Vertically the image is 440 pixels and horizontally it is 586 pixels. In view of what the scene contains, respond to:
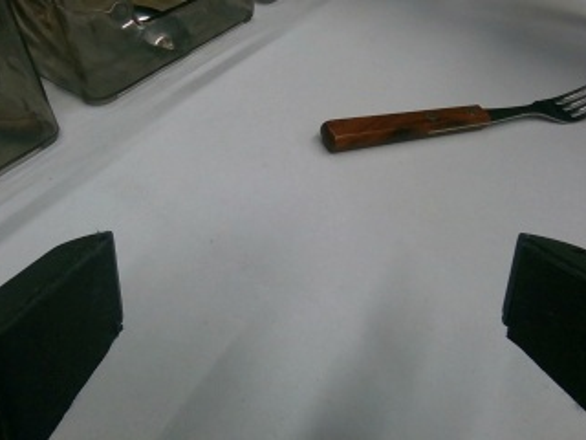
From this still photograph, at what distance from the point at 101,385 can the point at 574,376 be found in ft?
0.40

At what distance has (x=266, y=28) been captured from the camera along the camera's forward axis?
284 mm

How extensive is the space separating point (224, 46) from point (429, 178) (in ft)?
0.52

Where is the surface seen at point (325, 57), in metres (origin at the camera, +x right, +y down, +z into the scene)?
(0.021, -0.108, 0.265)

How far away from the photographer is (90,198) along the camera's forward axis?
0.549ft

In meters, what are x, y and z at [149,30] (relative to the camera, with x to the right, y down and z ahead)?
(-0.077, -0.102, 0.210)

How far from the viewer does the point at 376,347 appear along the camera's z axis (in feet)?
0.46

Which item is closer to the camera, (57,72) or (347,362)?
(347,362)

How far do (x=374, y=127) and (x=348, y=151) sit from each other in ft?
0.06

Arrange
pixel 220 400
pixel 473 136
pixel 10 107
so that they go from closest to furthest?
pixel 220 400, pixel 10 107, pixel 473 136

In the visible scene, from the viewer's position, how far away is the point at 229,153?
7.72 inches

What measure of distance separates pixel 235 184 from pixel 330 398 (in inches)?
3.93

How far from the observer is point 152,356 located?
0.424ft

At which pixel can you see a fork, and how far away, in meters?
[475, 114], 0.223 meters

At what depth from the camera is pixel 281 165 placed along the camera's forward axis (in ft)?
0.64

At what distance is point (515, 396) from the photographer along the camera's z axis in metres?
0.14

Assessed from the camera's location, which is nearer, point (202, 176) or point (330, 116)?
point (202, 176)

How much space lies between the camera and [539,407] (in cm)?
13.5
